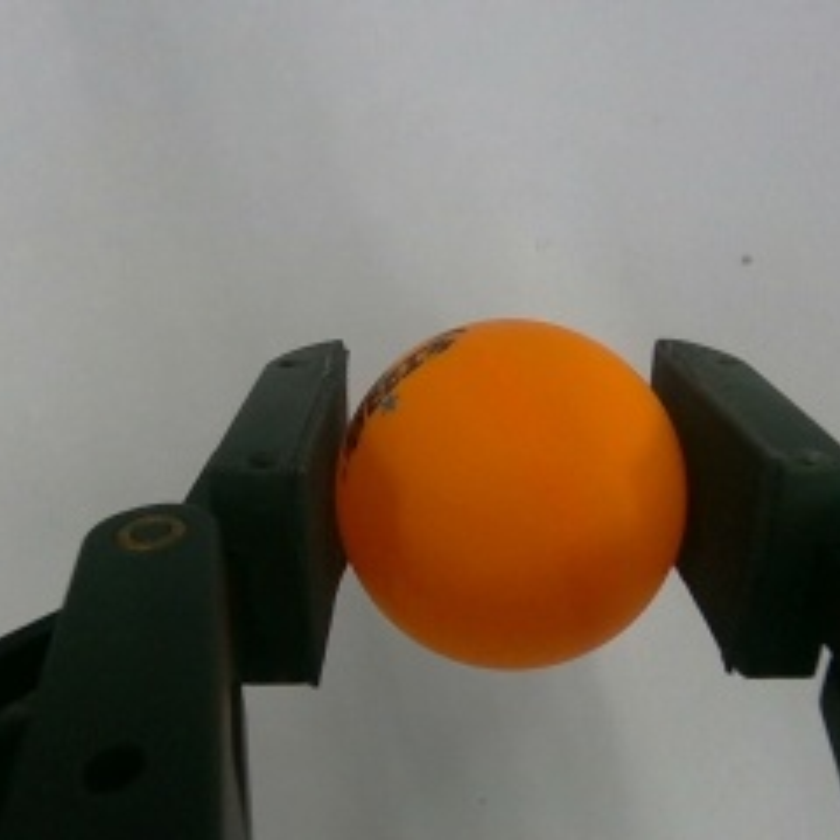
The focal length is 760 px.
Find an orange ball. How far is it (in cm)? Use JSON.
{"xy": [512, 467], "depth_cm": 8.7}
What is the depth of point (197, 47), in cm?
20.1
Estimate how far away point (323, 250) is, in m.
0.20
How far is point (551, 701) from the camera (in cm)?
19.0
